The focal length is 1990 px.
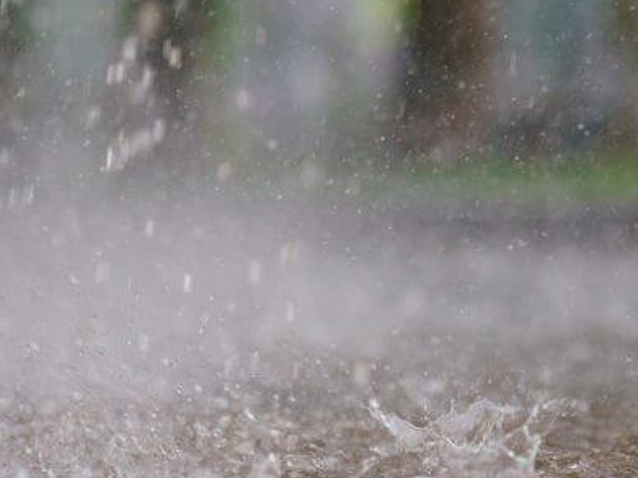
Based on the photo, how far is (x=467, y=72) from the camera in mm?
12414

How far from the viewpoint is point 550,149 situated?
1286 centimetres

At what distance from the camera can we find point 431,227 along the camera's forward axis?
320 inches

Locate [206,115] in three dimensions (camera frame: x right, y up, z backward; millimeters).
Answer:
(-836, 927, -14985)

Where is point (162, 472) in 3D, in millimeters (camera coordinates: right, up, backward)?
(-262, -393, -3416)

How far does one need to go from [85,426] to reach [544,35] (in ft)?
40.5

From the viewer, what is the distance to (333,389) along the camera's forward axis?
4.50 meters

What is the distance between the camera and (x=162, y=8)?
1527 cm

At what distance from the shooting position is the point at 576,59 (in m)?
15.0

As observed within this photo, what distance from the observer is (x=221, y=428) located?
394 centimetres

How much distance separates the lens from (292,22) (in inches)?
853

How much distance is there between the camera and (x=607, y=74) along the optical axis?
14186 millimetres

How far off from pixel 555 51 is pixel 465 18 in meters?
3.27

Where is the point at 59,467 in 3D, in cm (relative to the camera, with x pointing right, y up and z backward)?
(-44, -39, -346)
